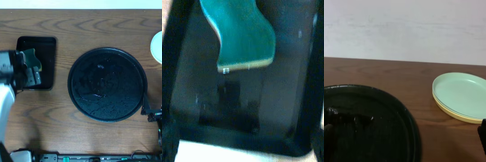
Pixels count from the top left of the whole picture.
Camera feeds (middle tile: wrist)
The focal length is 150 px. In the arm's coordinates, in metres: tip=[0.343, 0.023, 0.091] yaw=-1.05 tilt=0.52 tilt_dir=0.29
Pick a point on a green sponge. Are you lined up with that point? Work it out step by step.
Green sponge: at (240, 36)
Spot straight below the gripper: (234, 110)
Gap right in the picture ~ 0.003 m
Gap up in the picture ~ 0.088 m
Picture right, in the arm's axes = (cos(yaw), sin(yaw)) = (cos(-1.05), sin(-1.05)) = (0.498, -0.867)
Picture up, in the arm's axes = (-sin(yaw), cos(yaw)) = (0.867, 0.498)
Move = gap right * picture right + gap up * picture up = 0.003 * (0.498, -0.867) + 0.088 * (0.867, 0.498) = (0.078, 0.041) m
Goal = tip + move = (0.343, 0.023) + (0.078, 0.041) = (0.421, 0.064) m
Length of the move = sqrt(0.078**2 + 0.041**2) = 0.088 m
Lined up (within 0.02 m)? 0.088 >= 0.02, so no
